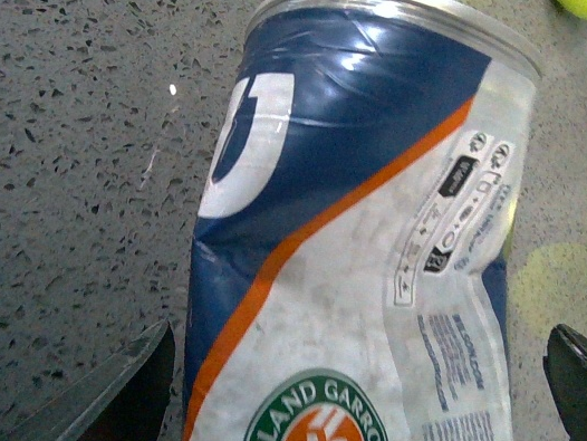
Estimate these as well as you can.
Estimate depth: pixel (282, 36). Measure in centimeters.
approx. 8.8 cm

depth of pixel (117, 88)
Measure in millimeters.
approx. 117 mm

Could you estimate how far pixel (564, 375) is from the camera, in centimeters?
approx. 9.1 cm

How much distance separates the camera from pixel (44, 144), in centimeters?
approx. 10.7 cm

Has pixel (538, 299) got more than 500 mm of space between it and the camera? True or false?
false

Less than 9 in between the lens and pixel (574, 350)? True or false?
true

